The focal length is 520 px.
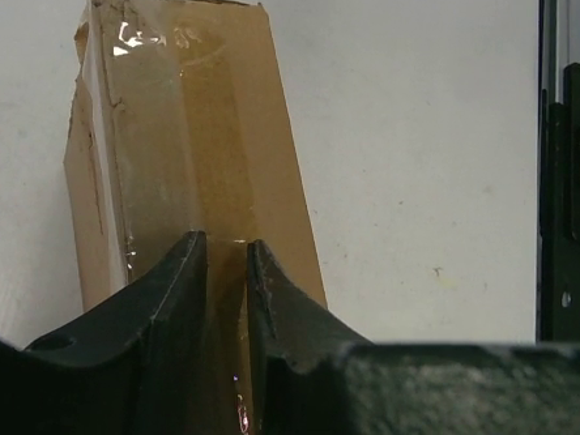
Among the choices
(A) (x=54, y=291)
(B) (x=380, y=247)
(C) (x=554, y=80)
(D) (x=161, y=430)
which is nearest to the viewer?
(D) (x=161, y=430)

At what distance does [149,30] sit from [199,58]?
0.058 feet

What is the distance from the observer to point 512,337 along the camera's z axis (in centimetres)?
44.2

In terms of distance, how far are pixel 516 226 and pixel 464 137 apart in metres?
0.090

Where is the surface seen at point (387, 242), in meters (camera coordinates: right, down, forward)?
(0.074, 0.019, 0.406)

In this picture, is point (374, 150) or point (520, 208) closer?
point (374, 150)

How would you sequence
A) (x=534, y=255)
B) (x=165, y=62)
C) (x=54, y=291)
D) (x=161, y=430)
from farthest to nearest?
(x=534, y=255) > (x=54, y=291) > (x=165, y=62) > (x=161, y=430)

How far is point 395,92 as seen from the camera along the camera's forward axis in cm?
44.2

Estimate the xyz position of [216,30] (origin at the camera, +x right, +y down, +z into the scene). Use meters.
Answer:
(-0.024, -0.062, 0.166)

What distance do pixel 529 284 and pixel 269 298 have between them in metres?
0.422

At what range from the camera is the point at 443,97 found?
1.528ft

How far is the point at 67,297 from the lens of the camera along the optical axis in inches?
11.70

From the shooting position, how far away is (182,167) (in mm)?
152

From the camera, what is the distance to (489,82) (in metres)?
0.496

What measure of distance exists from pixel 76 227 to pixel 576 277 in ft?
1.426

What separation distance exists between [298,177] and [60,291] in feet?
0.647

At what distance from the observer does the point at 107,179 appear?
147mm

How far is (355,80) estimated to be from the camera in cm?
42.6

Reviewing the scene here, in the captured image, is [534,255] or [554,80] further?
[554,80]

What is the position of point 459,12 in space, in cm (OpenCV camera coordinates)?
(16.2, -19.8, 50.0)

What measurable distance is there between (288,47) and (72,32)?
16.3 centimetres

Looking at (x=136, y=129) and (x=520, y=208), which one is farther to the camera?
(x=520, y=208)

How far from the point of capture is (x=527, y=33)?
1.763 ft
